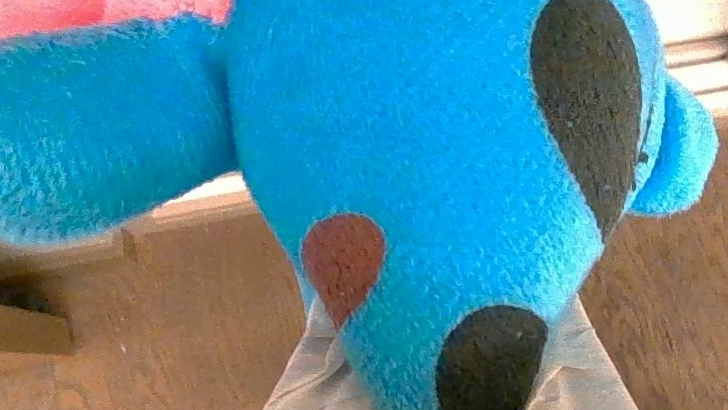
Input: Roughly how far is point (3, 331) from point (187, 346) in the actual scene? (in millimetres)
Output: 235 mm
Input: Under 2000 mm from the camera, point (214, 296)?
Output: yes
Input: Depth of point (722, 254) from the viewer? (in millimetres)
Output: 883 mm
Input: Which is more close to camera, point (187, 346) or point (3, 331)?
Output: point (3, 331)
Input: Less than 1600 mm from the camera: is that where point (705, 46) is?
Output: yes
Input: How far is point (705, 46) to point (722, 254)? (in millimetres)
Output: 282 mm
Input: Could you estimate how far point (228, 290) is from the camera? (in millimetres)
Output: 795 mm
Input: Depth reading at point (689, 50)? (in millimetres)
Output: 870 mm
